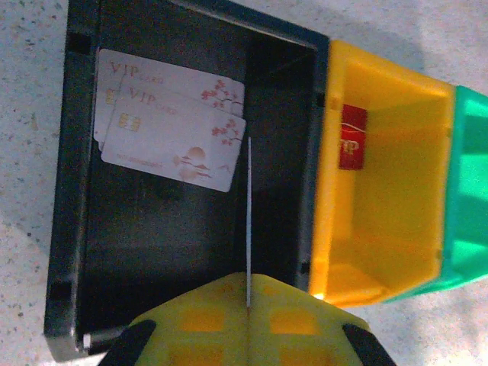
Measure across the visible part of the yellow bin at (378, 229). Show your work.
True span ≈ 18.1 cm
Edges: (372, 303), (392, 63)
Span in pixels = √((392 - 372)² + (303 - 63)²) = 241 px
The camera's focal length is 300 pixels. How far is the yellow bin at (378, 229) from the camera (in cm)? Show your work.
Distance = focal length × true span / span in pixels = 300 × 18.1 / 241 = 22.5 cm
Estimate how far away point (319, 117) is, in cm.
15.9
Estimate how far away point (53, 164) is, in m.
0.169
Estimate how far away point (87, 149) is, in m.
0.112
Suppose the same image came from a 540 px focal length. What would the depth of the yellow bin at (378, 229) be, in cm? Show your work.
Distance = focal length × true span / span in pixels = 540 × 18.1 / 241 = 40.6 cm
